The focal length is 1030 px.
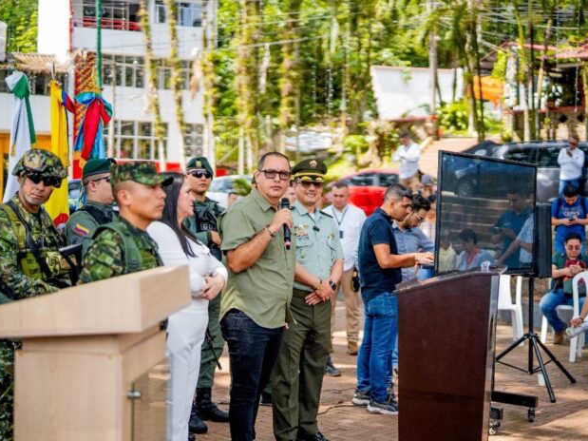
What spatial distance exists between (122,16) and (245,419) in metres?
40.9

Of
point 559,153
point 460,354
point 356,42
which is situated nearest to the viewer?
point 460,354

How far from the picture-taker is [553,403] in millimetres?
9356

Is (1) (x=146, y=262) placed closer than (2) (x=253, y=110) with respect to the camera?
Yes

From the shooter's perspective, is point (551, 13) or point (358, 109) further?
point (358, 109)

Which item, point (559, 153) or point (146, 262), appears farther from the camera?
point (559, 153)

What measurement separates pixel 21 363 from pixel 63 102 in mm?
7655

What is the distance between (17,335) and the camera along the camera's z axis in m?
3.86

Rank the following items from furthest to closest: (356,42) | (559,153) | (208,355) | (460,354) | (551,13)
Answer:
(356,42)
(551,13)
(559,153)
(208,355)
(460,354)

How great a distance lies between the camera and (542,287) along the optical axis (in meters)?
15.3

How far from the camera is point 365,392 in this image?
907 centimetres

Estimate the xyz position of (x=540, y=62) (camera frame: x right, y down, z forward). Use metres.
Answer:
(7.77, -4.98, 32.41)

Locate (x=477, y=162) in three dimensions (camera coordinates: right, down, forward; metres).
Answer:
(1.51, -0.47, 8.49)

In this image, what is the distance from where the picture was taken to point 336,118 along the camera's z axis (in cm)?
4232

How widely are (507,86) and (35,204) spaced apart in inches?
1292

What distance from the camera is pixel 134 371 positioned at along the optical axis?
13.2ft

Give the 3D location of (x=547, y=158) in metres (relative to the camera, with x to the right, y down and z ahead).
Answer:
(5.20, -1.28, 21.10)

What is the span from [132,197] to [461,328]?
2.81m

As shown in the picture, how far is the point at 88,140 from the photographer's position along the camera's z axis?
11535 mm

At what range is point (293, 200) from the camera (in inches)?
344

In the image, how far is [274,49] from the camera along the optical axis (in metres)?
36.0

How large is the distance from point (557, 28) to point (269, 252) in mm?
28410

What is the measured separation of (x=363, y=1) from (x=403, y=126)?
26.7 feet
